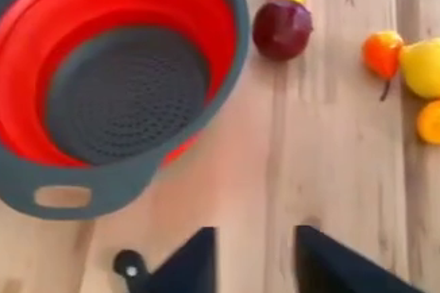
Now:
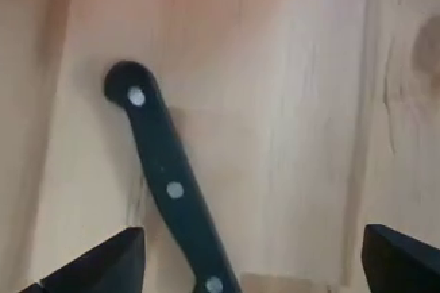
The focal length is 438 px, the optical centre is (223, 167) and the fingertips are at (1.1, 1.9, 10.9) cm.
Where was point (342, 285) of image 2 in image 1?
out of view
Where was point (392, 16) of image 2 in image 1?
[282, 219]
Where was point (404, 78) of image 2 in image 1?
[291, 253]
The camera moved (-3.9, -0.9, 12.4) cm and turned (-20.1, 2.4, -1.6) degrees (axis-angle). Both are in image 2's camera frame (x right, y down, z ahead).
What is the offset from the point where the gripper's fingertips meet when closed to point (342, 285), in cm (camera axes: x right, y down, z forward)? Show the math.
In image 1: out of view, so can't triangulate
Depth by eye ≈ 17.4 cm
Right of the camera = (x - centre x) × depth / focal length = (342 - 223) × 17.4 / 438 = 4.7 cm
Down from the camera = (y - centre y) × depth / focal length = (285 - 167) × 17.4 / 438 = 4.7 cm
Offset = (right, down, depth) - fingertips = (4.7, 4.7, 17.4) - (1.1, 1.9, 10.9) = (3.6, 2.8, 6.5) cm
If I closed now, would that point be between the fingertips? no
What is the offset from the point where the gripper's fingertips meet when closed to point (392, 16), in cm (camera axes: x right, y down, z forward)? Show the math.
In image 1: (282, 219)
Lens distortion: small
Corrected for the turn = (282, 219) rotated by (20.1, -2.4, 1.6) degrees = (265, 65)
Parallax in x = 265 - 392 = -127 px
Pixels from centre = 265 - 223 = 42 px
Depth = (focal length × move right - pixels from centre × move ahead) / parallax = (438 × (-3.9) - 42 × 12.4) / (-127) = (-1708.2 - 520.8) / (-127) = -2229 / (-127) = 17.6 cm
Right of the camera = (x - centre x) × depth / focal length = (392 - 223) × 17.6 / 438 = 6.8 cm
Down from the camera = (y - centre y) × depth / focal length = (16 - 167) × 17.6 / 438 = -6.1 cm
Offset = (right, down, depth) - fingertips = (6.8, -6.1, 17.6) - (1.1, 1.9, 10.9) = (5.7, -8.0, 6.7) cm
If I closed now, would that point be between the fingertips? no
